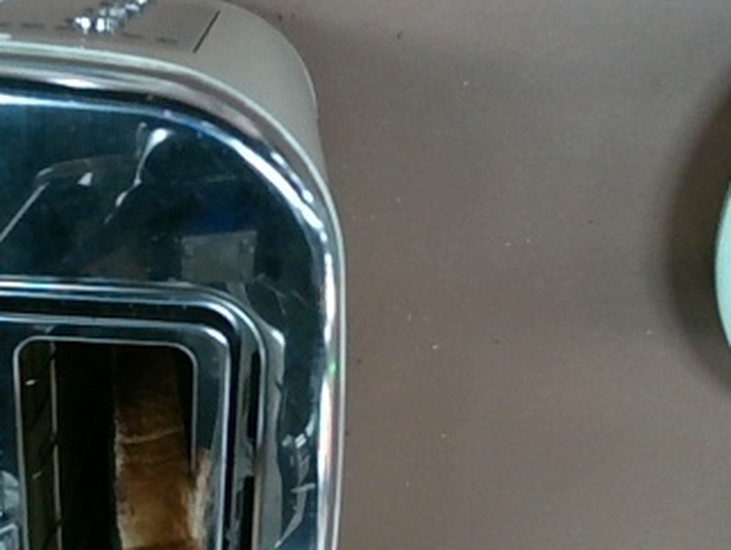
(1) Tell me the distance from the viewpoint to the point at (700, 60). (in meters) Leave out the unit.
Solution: 0.355
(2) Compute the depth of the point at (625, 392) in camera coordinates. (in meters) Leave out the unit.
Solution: 0.408
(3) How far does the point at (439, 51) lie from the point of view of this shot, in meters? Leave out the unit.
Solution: 0.343
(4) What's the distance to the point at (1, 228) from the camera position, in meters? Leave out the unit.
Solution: 0.162
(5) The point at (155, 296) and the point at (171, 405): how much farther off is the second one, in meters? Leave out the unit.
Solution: 0.029
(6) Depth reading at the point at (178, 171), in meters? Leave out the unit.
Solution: 0.162
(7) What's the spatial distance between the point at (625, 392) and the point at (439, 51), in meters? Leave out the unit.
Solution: 0.177
